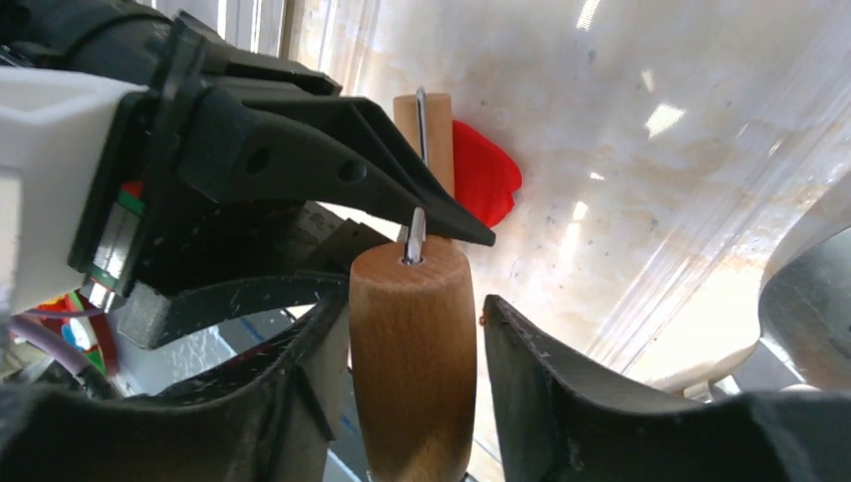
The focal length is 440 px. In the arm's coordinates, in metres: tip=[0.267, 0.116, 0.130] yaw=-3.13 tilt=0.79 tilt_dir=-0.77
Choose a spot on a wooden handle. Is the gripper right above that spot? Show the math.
Wooden handle: pixel (411, 310)
Going straight down, the gripper lands at: (542, 222)
Gap right in the picture ≈ 0.021 m (measured parallel to the ground, though from here the point appears left of the landing spot)
Gap up in the picture ≈ 0.017 m (measured parallel to the ground, though from here the point appears below the landing spot)
Picture right, in the arm's axes = (cos(yaw), sin(yaw)) = (cos(-3.13), sin(-3.13)) = (-1.000, -0.012)
Picture up, in the arm's axes = (-sin(yaw), cos(yaw)) = (0.012, -1.000)
Move = gap right * picture right + gap up * picture up = 0.021 * (-1.000, -0.012) + 0.017 * (0.012, -1.000) = (-0.021, -0.017) m
Goal = tip + move = (0.267, 0.116) + (-0.021, -0.017) = (0.246, 0.099) m
Length of the move = sqrt((-0.021)^2 + (-0.017)^2) = 0.027 m
Lined up (within 0.02 m)? 0.027 >= 0.02, so no
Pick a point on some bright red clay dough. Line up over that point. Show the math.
Bright red clay dough: pixel (489, 178)
Going straight down, the gripper lands at: (542, 222)
Gap right in the picture ≈ -0.031 m
Gap up in the picture ≈ 0.022 m
Picture right, in the arm's axes = (cos(yaw), sin(yaw)) = (cos(-3.13), sin(-3.13)) = (-1.000, -0.012)
Picture up, in the arm's axes = (-sin(yaw), cos(yaw)) = (0.012, -1.000)
Move = gap right * picture right + gap up * picture up = -0.031 * (-1.000, -0.012) + 0.022 * (0.012, -1.000) = (0.031, -0.022) m
Goal = tip + move = (0.267, 0.116) + (0.031, -0.022) = (0.298, 0.094) m
Length of the move = sqrt(0.031^2 + (-0.022)^2) = 0.038 m
Lined up to begin with (within 0.02 m)? 0.038 >= 0.02, so no
